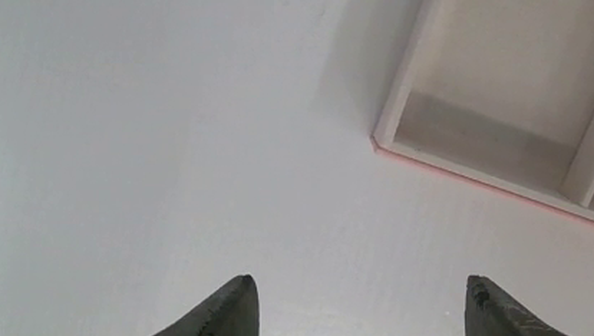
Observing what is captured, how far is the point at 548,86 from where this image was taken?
0.24 meters

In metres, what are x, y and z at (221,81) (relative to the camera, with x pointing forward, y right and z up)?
(0.253, -0.029, 0.034)

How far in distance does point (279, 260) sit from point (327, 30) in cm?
9.8

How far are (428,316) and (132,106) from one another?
0.15 m

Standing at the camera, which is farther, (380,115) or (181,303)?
(181,303)

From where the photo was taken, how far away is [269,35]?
0.814 ft

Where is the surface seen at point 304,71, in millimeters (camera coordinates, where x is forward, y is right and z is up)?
(250, 4, 38)

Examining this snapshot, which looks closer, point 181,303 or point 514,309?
point 514,309

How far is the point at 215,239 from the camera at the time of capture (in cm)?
26.6

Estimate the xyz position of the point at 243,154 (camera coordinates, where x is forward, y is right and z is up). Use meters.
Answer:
(0.258, -0.021, 0.005)

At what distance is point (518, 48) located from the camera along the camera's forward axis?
243 mm

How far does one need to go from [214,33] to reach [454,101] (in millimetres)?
99

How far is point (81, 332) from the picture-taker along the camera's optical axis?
0.28 metres

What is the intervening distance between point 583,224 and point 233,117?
15.7cm

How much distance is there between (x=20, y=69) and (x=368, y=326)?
17.7cm

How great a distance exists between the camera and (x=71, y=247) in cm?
27.0

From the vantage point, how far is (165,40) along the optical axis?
25.1 cm

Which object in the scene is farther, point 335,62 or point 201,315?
point 335,62

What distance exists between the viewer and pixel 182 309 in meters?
0.27

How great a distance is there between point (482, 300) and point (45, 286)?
214 millimetres

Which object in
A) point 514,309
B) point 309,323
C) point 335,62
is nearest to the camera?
point 514,309

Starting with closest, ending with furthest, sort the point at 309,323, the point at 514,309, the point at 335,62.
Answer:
the point at 514,309 → the point at 335,62 → the point at 309,323

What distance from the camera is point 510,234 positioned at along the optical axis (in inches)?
10.22
